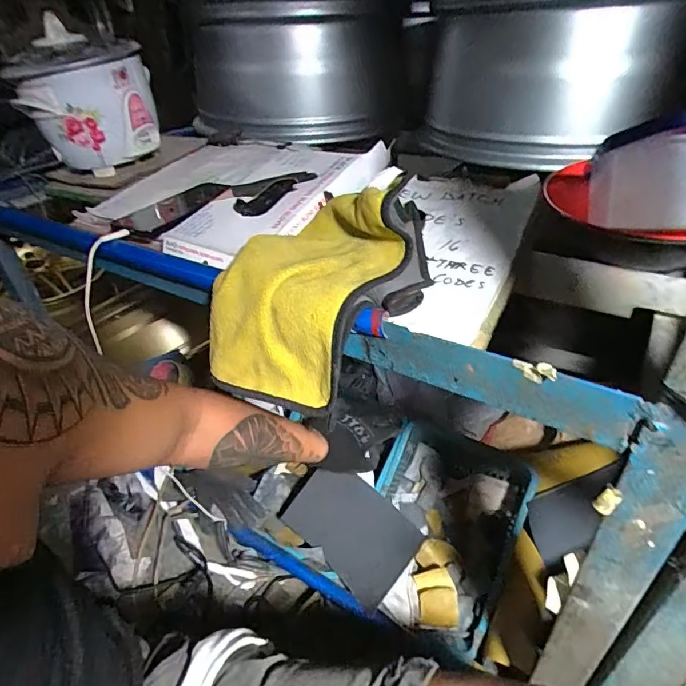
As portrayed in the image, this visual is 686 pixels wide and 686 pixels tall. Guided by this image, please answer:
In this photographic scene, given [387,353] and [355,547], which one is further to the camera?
[355,547]

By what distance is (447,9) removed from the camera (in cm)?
64.9

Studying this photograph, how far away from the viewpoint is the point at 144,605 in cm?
83.3

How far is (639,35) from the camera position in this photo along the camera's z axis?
0.608 metres

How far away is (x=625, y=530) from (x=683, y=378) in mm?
143

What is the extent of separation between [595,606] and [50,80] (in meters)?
0.933

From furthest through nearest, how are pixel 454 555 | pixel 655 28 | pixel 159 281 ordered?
pixel 454 555
pixel 655 28
pixel 159 281

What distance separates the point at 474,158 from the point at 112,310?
833mm

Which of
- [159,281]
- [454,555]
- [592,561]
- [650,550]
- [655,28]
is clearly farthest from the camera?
[454,555]

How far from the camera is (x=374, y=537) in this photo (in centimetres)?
73.5

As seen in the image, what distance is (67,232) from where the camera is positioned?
1.767 ft

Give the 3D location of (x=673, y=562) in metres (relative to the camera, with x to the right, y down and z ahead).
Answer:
(0.233, 0.155, 0.320)

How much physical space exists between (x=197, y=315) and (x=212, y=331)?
0.731m

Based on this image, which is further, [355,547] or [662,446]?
[355,547]

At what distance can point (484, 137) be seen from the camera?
725mm

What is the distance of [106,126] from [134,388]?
0.593m

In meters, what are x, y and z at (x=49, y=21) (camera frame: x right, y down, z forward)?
(-0.437, -0.479, 0.675)

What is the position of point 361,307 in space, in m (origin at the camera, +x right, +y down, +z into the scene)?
(0.014, -0.029, 0.365)

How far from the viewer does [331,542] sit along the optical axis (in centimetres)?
76.3

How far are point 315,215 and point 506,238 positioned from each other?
20.3 centimetres

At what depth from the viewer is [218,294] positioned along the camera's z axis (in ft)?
1.319

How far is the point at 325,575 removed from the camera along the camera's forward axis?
74.4 cm

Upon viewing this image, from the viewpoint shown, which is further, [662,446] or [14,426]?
[662,446]
